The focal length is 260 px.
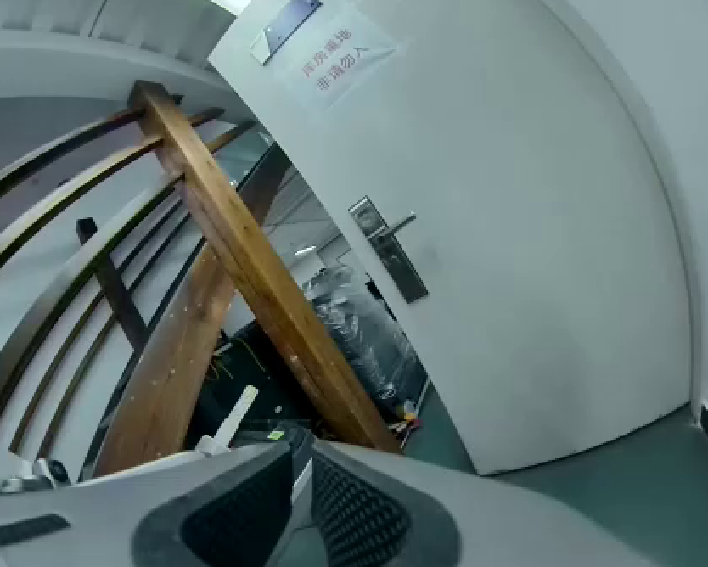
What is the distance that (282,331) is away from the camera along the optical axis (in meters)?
0.904

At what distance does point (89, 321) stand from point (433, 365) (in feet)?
7.205

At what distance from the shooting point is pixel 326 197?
80.8cm

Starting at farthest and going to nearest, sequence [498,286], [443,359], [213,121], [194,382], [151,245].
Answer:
[151,245] → [213,121] → [443,359] → [498,286] → [194,382]

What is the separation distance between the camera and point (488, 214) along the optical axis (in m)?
0.670

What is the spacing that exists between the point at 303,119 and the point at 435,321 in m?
0.754

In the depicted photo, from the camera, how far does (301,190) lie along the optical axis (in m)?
3.870

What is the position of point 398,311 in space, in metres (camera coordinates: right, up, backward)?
(0.143, -0.088, -0.832)

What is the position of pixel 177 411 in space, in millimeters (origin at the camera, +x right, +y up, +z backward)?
(-467, -340, -527)

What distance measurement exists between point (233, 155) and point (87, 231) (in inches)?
85.33

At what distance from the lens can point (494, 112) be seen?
590mm

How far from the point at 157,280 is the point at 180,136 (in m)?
1.536

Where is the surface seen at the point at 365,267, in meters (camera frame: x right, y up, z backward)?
(0.038, 0.052, -0.830)

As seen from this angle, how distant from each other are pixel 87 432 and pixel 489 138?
94.58 inches

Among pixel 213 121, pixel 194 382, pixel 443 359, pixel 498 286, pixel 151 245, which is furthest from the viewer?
pixel 151 245

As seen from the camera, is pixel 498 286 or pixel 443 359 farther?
pixel 443 359

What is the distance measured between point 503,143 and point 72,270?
1103 mm

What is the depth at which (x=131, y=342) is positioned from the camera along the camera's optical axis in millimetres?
1432

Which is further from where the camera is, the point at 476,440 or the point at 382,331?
the point at 382,331

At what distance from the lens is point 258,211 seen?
1.317 m

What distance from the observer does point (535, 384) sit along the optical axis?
72.4cm

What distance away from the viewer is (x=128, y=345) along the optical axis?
55.64 inches

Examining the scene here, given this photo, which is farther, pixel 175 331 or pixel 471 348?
pixel 471 348
